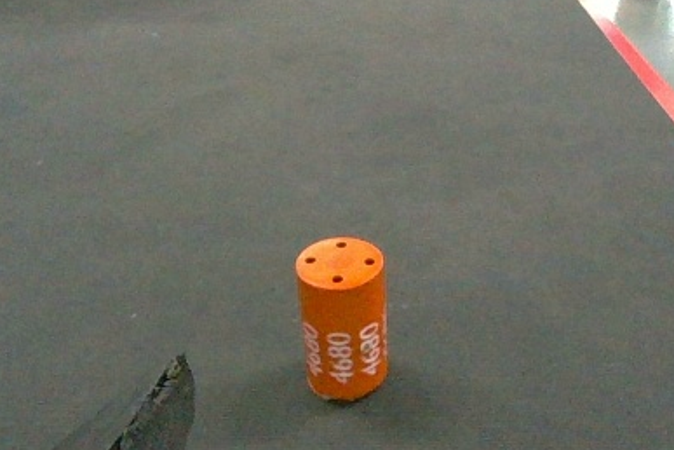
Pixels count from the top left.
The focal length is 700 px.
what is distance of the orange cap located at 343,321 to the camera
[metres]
The orange cap located at 343,321 sits about 0.347 m away.

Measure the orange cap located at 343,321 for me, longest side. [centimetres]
About 8.8 cm.

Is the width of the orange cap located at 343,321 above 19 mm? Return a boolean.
true

